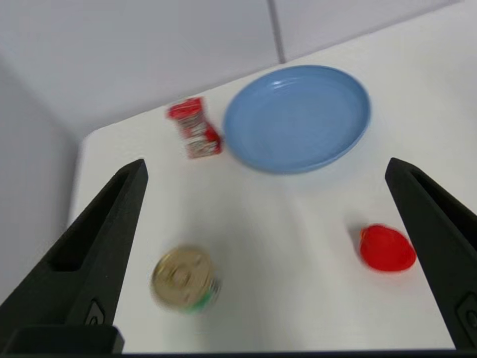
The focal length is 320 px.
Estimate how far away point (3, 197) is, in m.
0.380
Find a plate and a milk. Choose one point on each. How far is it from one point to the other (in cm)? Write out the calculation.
Plate: at (296, 119), depth ≈ 45.9 cm
Milk: at (195, 127), depth ≈ 42.1 cm
Difference across the image ≈ 13.9 cm
Depth difference = 45.9 − 42.1 = 3.8 cm
Distance = √(difference across the image² + depth difference²) = √(13.9² + 3.8²) = 14.4 cm
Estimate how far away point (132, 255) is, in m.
0.396
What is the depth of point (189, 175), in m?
0.452
